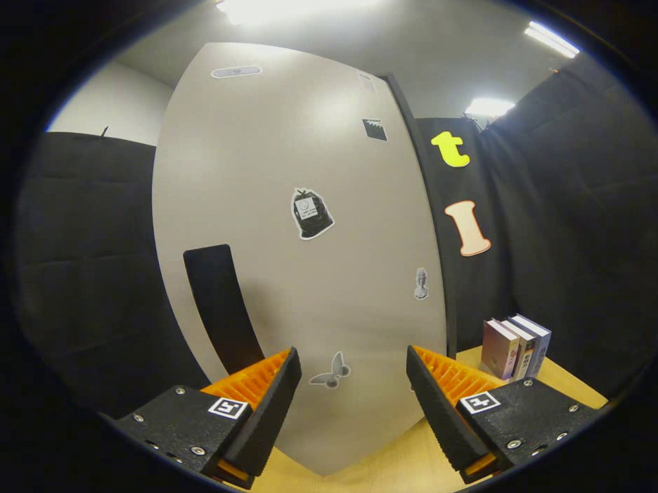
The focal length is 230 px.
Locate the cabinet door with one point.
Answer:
(292, 272)

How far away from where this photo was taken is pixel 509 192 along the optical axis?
930mm

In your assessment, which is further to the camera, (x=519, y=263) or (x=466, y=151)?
(x=466, y=151)

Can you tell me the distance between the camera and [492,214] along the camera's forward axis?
3.295ft

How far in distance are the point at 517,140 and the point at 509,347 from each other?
3.762ft

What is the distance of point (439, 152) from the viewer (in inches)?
45.11

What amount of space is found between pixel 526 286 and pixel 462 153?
947 mm

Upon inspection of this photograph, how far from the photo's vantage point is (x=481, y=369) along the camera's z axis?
1.738 feet

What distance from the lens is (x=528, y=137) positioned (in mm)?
670

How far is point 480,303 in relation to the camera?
0.957 m

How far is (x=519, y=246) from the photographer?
0.867m

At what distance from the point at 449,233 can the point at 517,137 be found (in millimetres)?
753

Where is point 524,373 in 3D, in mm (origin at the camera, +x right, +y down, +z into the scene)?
(491, 378, 331)

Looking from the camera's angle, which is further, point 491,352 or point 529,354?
point 491,352

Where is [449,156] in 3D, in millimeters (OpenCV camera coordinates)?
(690, -617, 1125)

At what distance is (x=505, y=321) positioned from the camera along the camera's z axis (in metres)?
0.472

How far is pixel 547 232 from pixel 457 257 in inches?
19.75

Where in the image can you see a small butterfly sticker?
[332, 373]

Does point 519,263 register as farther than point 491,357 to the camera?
Yes
